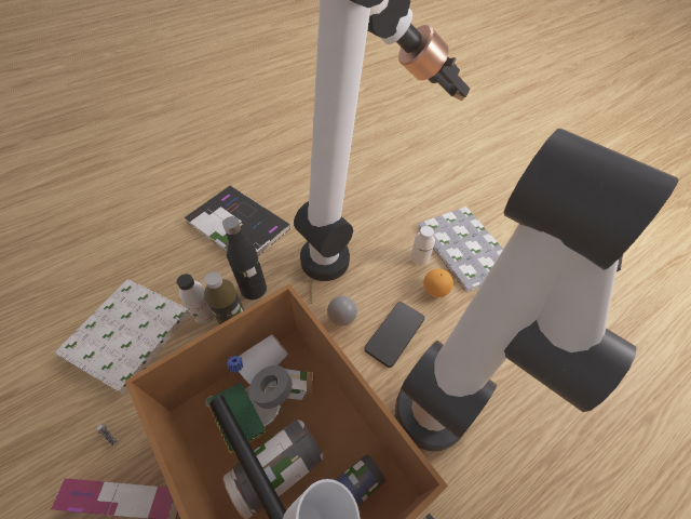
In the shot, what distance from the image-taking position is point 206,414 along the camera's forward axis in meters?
0.721

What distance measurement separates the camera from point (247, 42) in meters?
1.613

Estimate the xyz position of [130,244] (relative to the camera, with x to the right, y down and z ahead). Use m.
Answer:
(-0.545, -0.037, 0.964)

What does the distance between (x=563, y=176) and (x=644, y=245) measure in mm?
847

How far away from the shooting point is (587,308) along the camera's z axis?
0.402 meters

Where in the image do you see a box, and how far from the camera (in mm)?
(116,500), 608 mm

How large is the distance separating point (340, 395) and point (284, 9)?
183.1 centimetres

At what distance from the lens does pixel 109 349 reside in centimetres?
77.6

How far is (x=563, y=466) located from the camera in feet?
2.219

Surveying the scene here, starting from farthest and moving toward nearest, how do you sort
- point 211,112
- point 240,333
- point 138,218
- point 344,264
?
point 211,112 → point 138,218 → point 344,264 → point 240,333

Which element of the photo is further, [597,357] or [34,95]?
[34,95]

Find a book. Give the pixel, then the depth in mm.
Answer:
(464, 247), 949 mm

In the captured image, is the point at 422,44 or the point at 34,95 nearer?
the point at 422,44

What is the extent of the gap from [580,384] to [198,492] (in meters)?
0.566

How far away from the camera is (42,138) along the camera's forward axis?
1.215 meters

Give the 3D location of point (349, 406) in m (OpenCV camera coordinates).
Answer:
(0.007, 0.281, 0.732)

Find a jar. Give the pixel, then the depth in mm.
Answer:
[278, 466], 600 mm

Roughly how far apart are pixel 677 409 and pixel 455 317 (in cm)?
44.3

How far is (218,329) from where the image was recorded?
0.643m

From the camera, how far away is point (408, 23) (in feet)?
2.257
